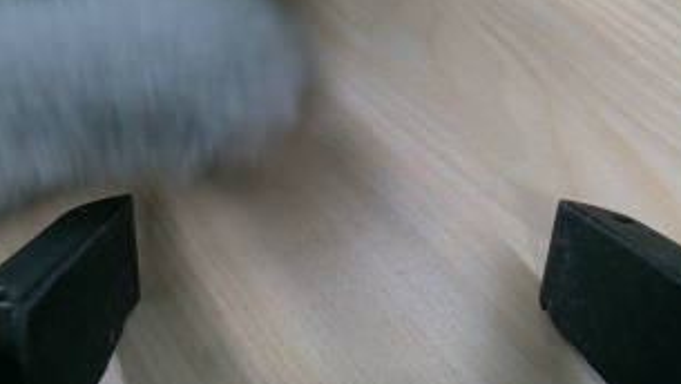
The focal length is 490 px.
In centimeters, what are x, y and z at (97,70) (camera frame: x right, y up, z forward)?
(-4.9, 2.4, 9.2)

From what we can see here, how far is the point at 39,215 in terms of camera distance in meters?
0.102

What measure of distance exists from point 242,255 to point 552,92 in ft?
0.298

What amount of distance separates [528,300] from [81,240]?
8.7cm

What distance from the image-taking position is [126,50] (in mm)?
94

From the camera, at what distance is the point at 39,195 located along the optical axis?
0.339 feet

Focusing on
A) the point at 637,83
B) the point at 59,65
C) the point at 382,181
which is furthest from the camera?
the point at 637,83

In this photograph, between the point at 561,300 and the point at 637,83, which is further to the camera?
the point at 637,83

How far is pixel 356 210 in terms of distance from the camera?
4.38 inches

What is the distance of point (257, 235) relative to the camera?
0.106 m

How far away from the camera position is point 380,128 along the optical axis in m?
0.123

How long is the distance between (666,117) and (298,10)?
0.101m

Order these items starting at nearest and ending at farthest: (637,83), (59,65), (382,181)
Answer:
(59,65) < (382,181) < (637,83)

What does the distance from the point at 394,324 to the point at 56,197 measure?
0.257ft

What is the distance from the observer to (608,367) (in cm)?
7.7

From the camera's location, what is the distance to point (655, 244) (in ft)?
0.244

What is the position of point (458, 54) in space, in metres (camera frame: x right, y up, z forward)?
(0.032, 0.038, 0.136)

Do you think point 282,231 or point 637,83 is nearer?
point 282,231

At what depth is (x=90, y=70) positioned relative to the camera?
92 millimetres

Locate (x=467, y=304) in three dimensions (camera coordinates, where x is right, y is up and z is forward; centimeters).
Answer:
(2.6, -2.3, 10.4)

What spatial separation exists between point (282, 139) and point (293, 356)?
5.1cm

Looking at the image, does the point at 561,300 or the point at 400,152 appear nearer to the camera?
the point at 561,300
